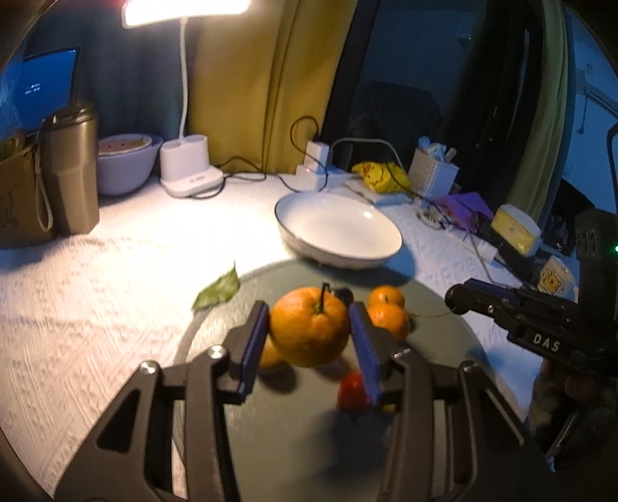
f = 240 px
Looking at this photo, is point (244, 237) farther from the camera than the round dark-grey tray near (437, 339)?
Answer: Yes
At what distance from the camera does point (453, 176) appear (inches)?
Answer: 20.1
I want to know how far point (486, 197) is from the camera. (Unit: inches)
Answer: 33.5
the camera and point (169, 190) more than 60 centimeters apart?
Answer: No
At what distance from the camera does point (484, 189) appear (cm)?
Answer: 85.1
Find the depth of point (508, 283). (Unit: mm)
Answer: 333
